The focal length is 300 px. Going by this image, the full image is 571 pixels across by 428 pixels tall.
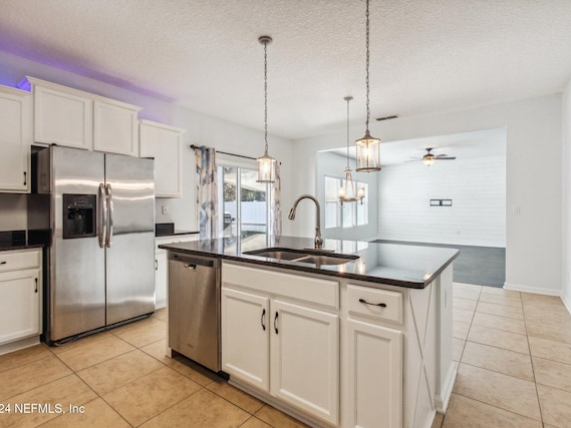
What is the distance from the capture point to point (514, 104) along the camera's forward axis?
4.19m

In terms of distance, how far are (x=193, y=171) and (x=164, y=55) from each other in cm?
189

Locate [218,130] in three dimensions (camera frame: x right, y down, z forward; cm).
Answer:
(-111, -138, 505)

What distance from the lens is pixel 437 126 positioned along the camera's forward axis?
15.7 feet

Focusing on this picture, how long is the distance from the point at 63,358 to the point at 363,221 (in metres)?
8.57

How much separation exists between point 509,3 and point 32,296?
4500mm

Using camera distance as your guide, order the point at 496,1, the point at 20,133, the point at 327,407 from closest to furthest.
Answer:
1. the point at 327,407
2. the point at 496,1
3. the point at 20,133

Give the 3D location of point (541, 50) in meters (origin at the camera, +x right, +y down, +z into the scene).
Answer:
(2.49, -1.59, 2.86)

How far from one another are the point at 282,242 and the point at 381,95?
2.64 metres

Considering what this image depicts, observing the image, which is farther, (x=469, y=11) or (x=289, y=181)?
(x=289, y=181)

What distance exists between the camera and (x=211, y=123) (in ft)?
16.2

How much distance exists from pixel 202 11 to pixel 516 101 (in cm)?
431

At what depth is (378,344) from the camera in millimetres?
1351

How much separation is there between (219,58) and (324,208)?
189 inches

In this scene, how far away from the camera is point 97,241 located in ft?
9.60

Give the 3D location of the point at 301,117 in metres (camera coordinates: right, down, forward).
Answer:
(0.27, -1.60, 5.03)

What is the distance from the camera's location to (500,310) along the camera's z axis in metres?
3.44

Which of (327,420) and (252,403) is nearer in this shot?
(327,420)

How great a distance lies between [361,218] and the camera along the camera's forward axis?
9712 mm

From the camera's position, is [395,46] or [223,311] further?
[395,46]

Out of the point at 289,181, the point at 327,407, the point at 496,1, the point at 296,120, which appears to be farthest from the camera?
the point at 289,181

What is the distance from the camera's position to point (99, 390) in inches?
81.0

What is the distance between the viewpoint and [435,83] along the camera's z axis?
3.61 meters
